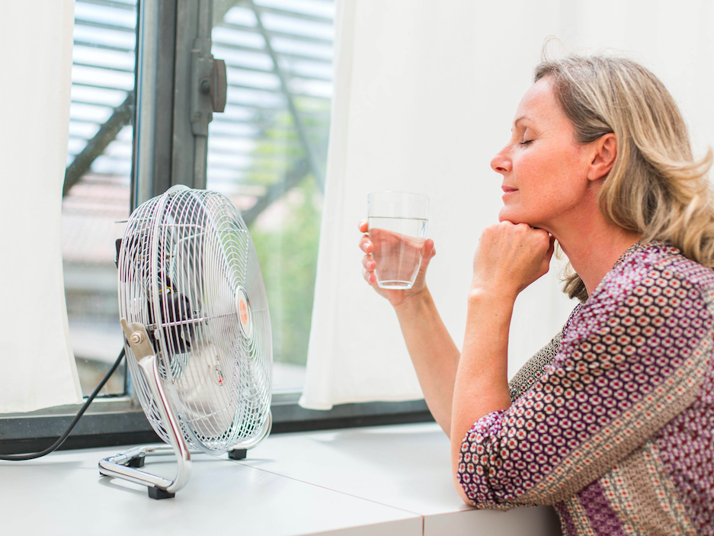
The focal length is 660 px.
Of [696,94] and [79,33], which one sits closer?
[79,33]

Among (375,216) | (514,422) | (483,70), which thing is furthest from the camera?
(483,70)

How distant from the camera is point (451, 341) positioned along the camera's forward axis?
54.2 inches

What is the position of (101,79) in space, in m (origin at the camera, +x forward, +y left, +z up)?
(1.38, 0.54, 0.40)

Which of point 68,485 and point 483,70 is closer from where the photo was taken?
point 68,485

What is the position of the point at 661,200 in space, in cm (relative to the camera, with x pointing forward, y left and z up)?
(102, -47, 11)

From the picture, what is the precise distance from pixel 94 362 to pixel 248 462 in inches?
17.5

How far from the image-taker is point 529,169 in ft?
3.58

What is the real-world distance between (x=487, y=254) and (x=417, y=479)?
1.32 ft

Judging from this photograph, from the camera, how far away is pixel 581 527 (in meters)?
0.93

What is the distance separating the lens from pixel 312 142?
5.41 feet

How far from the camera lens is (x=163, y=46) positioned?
4.65 feet

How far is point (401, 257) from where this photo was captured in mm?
1103

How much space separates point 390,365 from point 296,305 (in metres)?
0.29

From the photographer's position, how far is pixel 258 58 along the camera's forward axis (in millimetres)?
1574

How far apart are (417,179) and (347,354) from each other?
438 millimetres

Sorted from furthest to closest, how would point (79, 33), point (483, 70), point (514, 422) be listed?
point (483, 70), point (79, 33), point (514, 422)

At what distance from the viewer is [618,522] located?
90 centimetres

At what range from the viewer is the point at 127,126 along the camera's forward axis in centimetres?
142

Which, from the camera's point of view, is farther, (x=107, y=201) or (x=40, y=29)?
(x=107, y=201)

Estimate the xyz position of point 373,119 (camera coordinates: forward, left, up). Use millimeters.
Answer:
(1463, -36, 332)

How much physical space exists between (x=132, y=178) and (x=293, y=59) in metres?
0.50

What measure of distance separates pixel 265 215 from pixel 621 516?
1.03 metres
